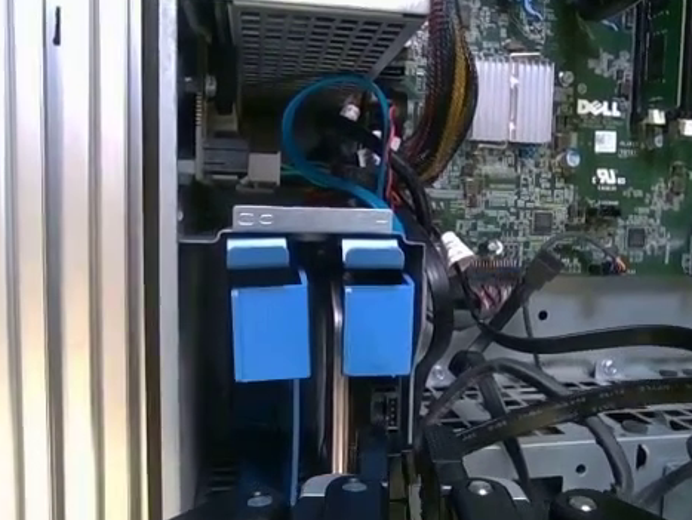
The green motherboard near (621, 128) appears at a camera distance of 32cm.
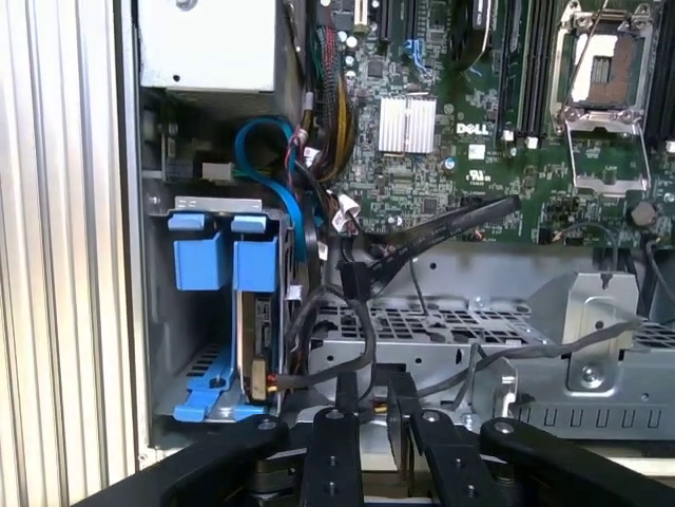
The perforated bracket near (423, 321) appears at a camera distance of 33cm.
